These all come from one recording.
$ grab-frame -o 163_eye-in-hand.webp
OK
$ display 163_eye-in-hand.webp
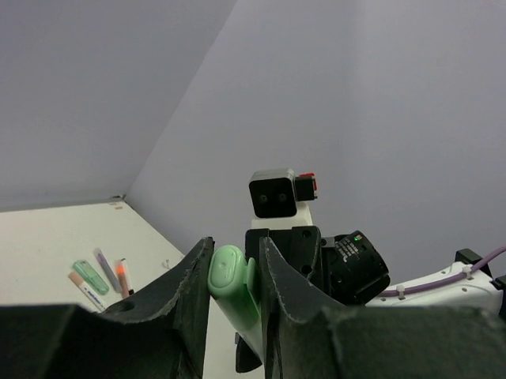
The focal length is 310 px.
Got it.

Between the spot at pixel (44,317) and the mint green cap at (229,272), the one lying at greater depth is the mint green cap at (229,272).
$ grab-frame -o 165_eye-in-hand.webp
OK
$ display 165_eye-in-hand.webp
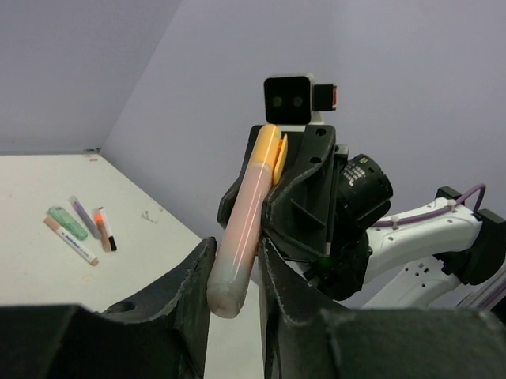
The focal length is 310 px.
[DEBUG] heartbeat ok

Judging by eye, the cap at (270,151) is 17.0 cm from the camera.
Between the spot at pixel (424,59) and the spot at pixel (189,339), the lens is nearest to the spot at pixel (189,339).
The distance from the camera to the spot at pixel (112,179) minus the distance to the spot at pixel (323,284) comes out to 47.9 cm.
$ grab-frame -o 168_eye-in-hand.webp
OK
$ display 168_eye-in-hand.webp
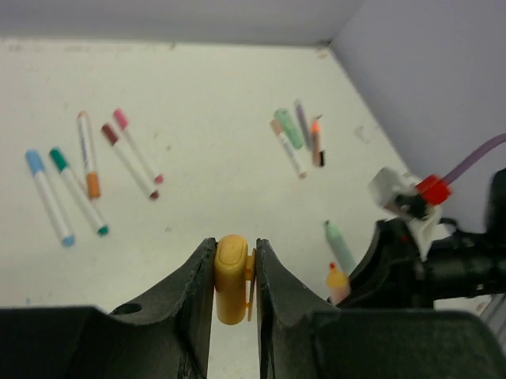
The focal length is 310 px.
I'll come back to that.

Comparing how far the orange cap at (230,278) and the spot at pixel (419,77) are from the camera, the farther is the spot at pixel (419,77).
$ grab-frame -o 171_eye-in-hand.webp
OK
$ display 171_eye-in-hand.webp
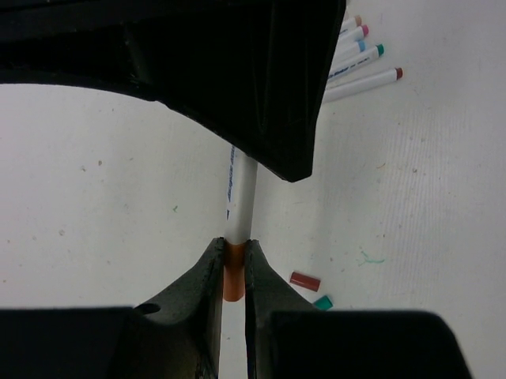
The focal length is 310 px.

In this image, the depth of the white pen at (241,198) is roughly 13.8 cm.
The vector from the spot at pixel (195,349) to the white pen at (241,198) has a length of 7.1 cm.
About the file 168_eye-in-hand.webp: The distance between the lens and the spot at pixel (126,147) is 42.1 cm.
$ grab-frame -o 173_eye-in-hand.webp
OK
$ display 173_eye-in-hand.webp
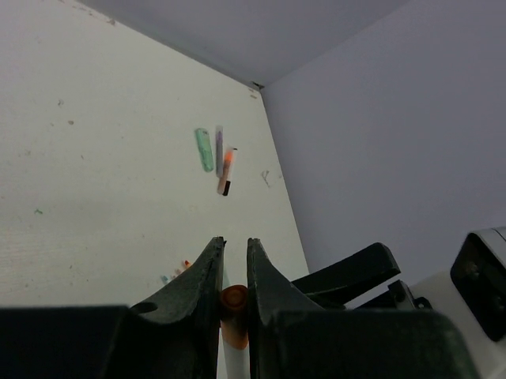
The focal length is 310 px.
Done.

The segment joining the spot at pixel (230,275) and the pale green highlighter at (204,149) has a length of 23.7 cm.
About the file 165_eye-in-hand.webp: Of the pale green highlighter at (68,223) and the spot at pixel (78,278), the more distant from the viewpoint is the pale green highlighter at (68,223).
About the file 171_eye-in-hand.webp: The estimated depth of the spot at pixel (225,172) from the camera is 35.6 cm.
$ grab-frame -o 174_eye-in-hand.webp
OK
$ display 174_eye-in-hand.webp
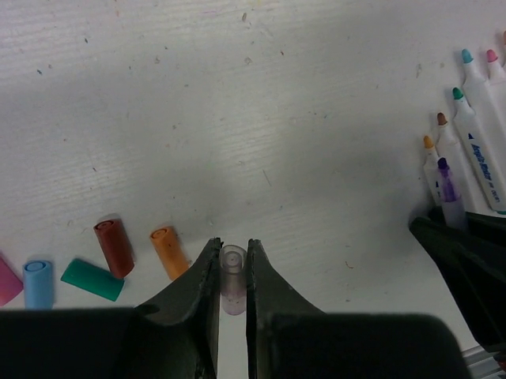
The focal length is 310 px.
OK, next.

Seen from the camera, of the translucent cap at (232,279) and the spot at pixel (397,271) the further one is the spot at pixel (397,271).
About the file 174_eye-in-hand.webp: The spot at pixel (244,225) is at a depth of 18.3 cm.
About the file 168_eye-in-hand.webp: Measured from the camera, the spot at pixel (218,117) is 52.4 cm away.
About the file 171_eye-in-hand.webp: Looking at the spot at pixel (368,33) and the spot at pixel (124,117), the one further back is the spot at pixel (124,117).
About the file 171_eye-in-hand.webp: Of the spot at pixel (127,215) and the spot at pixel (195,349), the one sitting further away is the spot at pixel (127,215).
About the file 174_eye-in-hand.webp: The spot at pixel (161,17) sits 13.3 cm from the camera.
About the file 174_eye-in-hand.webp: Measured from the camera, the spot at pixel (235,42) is 14.4 cm away.
